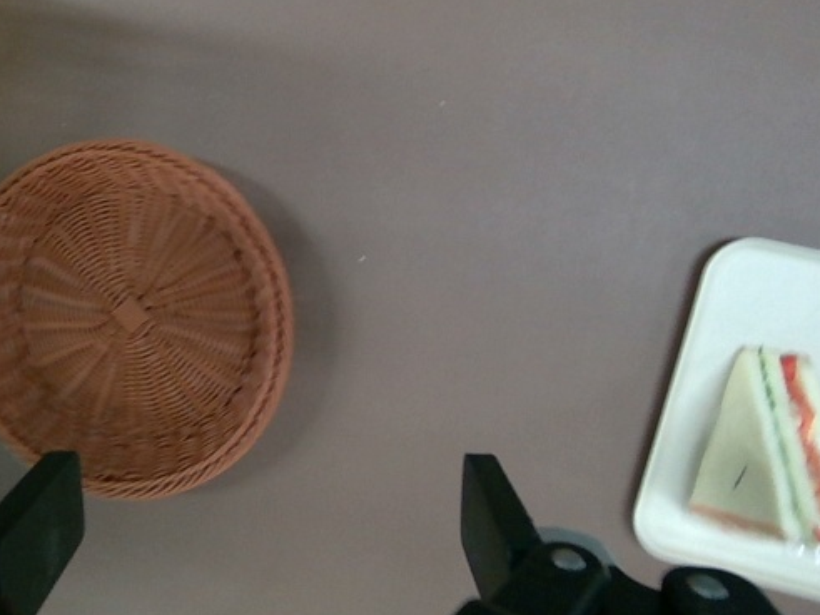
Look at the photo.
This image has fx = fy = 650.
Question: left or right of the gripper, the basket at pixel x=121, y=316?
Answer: I'd say left.

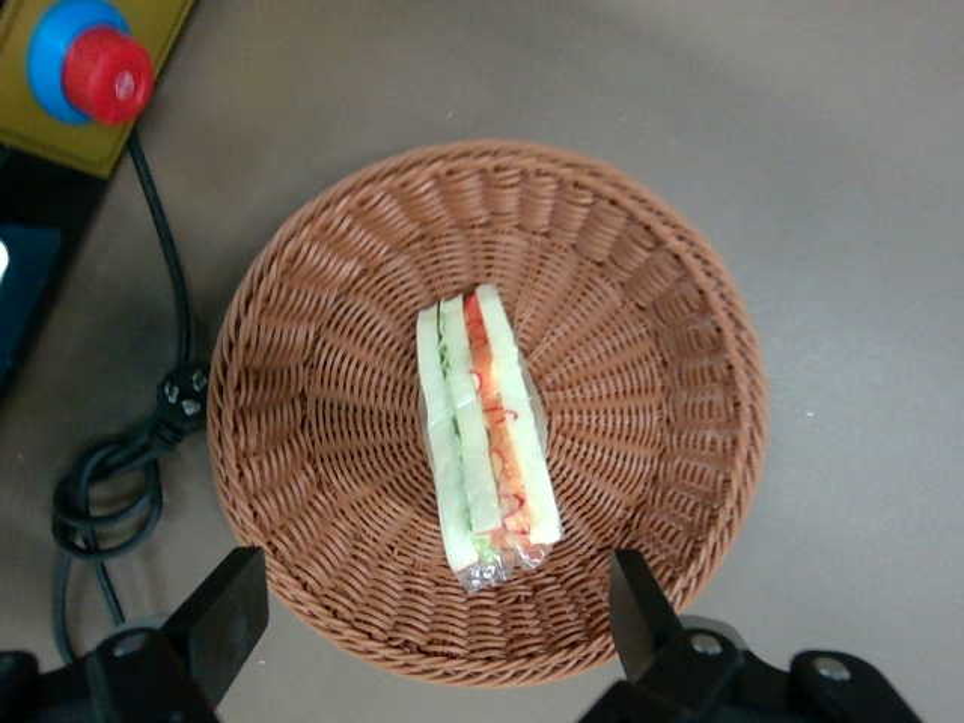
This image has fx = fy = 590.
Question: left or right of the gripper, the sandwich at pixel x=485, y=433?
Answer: I'd say right.

